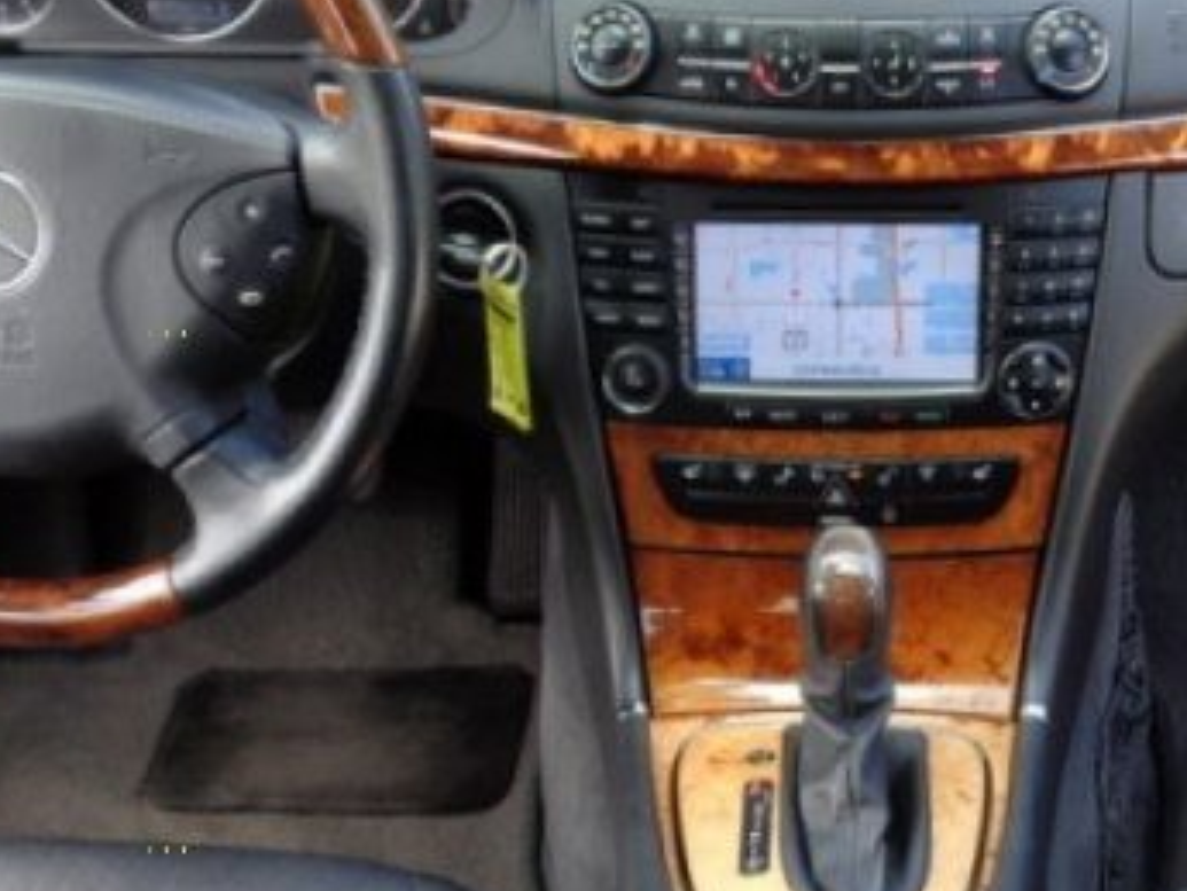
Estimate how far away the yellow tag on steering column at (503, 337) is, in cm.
147.7
